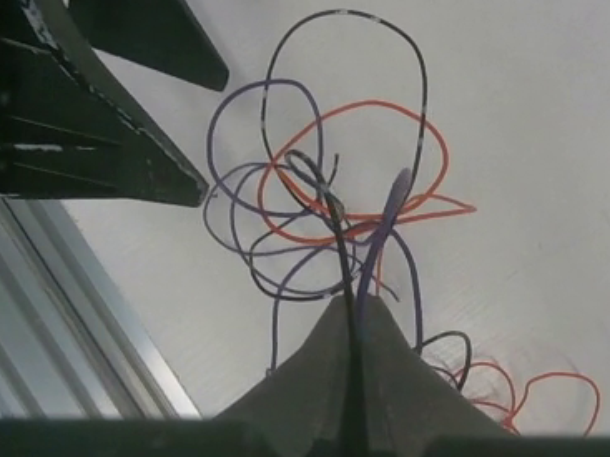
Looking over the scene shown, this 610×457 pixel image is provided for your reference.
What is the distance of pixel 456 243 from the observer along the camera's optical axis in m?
0.388

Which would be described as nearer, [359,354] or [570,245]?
[359,354]

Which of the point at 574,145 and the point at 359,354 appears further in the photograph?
the point at 574,145

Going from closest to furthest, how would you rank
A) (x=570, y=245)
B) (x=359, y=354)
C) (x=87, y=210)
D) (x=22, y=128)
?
(x=359, y=354)
(x=22, y=128)
(x=570, y=245)
(x=87, y=210)

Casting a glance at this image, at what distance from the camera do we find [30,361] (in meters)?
0.411

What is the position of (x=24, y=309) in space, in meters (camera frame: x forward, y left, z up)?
(0.415, 0.173, -0.050)

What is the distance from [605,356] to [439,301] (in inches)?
4.16

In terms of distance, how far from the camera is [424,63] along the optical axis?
0.398 meters

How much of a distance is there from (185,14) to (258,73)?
0.340ft

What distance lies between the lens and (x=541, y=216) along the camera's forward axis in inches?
15.15

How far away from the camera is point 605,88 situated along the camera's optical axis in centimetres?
38.6

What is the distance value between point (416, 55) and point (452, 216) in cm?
10.2

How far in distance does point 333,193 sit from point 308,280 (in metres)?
0.055

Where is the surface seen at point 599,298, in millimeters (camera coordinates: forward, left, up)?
(378, -178, -42)

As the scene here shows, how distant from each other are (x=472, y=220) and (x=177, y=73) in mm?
190

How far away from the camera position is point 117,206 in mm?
412

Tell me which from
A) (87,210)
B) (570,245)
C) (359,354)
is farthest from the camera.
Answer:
(87,210)

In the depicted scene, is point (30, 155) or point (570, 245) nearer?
point (30, 155)

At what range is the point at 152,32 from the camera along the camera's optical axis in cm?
31.1

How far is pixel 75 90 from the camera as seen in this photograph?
22.0 centimetres

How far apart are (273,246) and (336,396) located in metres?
0.311

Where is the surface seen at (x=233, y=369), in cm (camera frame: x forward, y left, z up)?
(39.8, 4.2, -8.5)

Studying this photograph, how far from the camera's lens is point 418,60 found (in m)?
0.398
